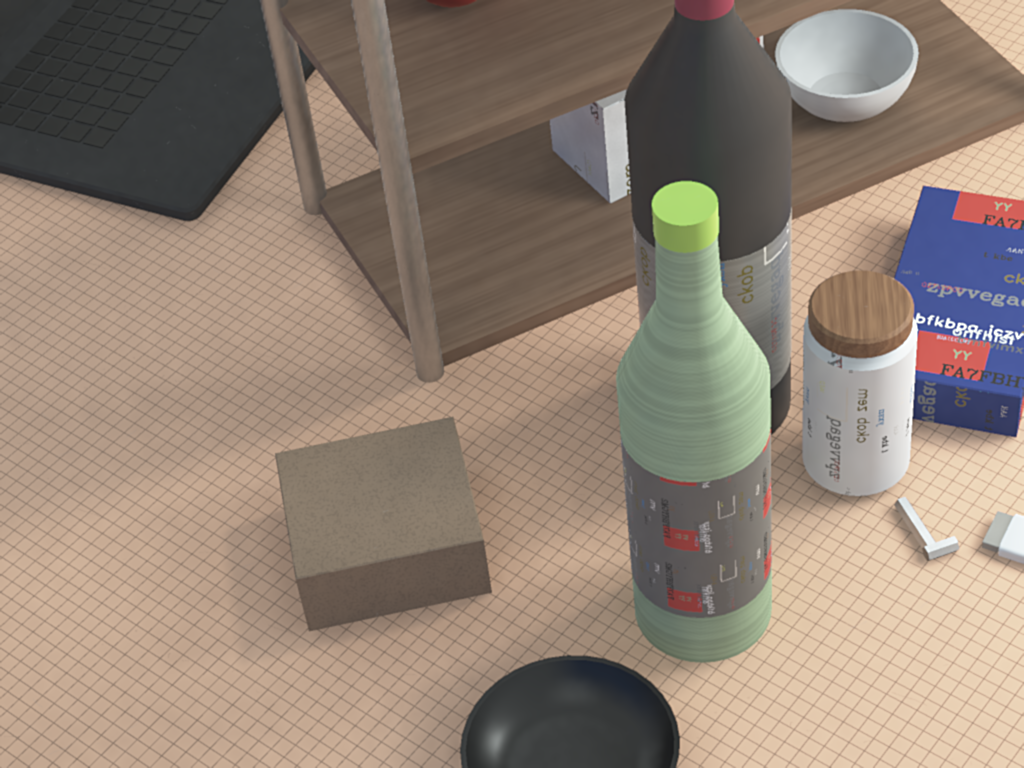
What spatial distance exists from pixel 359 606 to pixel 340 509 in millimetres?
55

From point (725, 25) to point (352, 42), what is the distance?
29.6cm

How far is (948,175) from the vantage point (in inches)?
57.36

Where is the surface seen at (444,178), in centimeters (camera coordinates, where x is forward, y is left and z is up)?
(148.3, 4.5, 13.7)

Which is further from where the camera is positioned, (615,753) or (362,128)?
(362,128)

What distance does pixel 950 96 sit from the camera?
4.902 ft

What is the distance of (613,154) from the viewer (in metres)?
1.423

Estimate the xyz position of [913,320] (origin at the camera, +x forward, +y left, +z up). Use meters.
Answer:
(1.215, -0.220, 0.035)

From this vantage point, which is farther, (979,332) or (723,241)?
(979,332)

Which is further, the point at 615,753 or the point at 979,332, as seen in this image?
the point at 979,332

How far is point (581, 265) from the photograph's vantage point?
1413 mm

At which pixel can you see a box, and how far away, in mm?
(382,524), 1230 mm

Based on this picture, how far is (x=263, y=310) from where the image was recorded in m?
1.427

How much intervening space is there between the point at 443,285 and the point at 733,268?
0.267m

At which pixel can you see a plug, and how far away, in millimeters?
[1006, 536], 1236 millimeters

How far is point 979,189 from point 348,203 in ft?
1.359

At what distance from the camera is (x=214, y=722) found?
47.55 inches

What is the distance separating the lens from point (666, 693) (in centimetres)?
119.4

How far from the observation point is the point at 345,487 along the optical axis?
4.107 ft
